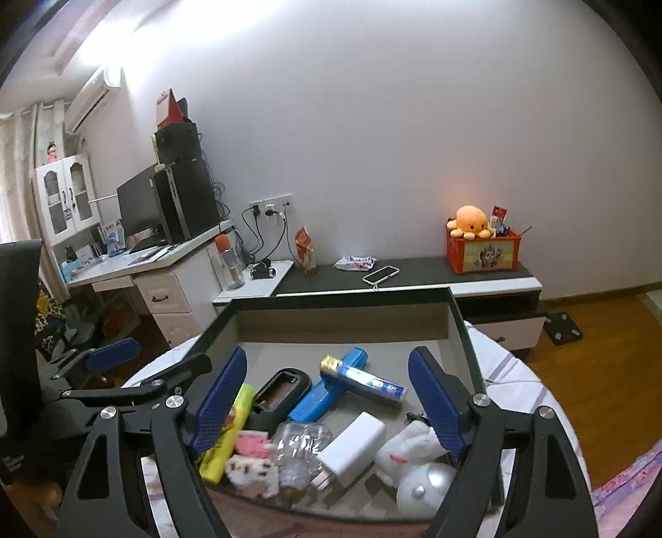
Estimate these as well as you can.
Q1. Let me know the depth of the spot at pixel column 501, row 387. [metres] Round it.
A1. 0.19 metres

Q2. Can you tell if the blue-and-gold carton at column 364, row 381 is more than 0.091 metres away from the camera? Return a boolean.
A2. true

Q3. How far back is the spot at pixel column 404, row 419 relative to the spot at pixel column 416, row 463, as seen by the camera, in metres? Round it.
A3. 0.07 metres

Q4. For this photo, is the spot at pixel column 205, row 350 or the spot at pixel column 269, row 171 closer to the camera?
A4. the spot at pixel column 205, row 350

